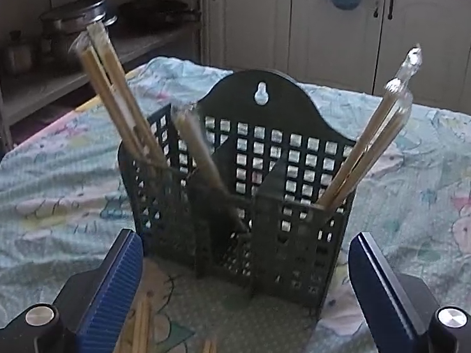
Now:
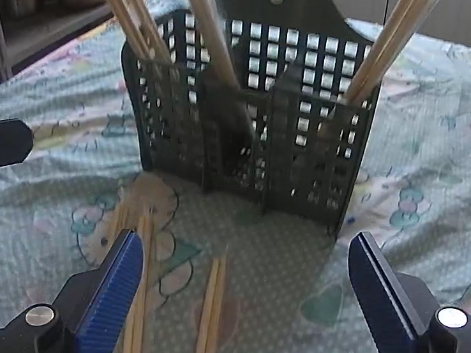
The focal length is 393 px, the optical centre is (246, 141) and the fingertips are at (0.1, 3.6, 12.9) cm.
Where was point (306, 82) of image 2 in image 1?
[290, 177]
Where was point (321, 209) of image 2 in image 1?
[303, 294]
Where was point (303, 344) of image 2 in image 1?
out of view
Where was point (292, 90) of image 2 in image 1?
[275, 197]
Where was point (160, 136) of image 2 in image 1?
[155, 225]
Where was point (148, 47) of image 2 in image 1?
[142, 145]
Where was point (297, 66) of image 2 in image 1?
[281, 162]
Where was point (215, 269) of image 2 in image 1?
[206, 349]
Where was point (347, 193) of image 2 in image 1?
[327, 279]
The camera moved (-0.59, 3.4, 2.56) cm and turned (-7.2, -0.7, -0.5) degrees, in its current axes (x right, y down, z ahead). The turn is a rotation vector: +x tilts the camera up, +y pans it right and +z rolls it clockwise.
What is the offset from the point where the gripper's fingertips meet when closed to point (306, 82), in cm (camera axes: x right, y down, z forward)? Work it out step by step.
Match in image 1: (290, 177)
Lens distortion: small
Without the rotation = (290, 177) rotated by (7.2, 0.7, 0.5) degrees = (295, 128)
Parallax in y = 128 - 82 = 46 px
Pixels from centre = 128 - 141 = -13 px
Depth = (focal length · move down - pixels from centre · move ahead) / parallax = (393 · 3.4 - (-13) · 2.56) / 46 = (1336.2 - (-33.28)) / 46 = 1369.48 / 46 = 29.8 cm
Right of the camera ≈ 4.7 cm
Down from the camera ≈ -4.5 cm
From the fingertips = (right, down, depth) - fingertips = (4.7, -4.5, 29.8) - (0.1, 3.6, 12.9) = (4.6, -8.1, 16.9) cm
Between the fingers? no
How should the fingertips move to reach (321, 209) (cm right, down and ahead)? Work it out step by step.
Match in image 1: (303, 294)
Lens distortion: too large to triangulate
Depth by eye ≈ 27.1 cm
Right of the camera ≈ 5.3 cm
Down from the camera ≈ 4.8 cm
From the fingertips = (right, down, depth) - fingertips = (5.3, 4.8, 27.1) - (0.1, 3.6, 12.9) = (5.2, 1.2, 14.2) cm
Between the fingers? no
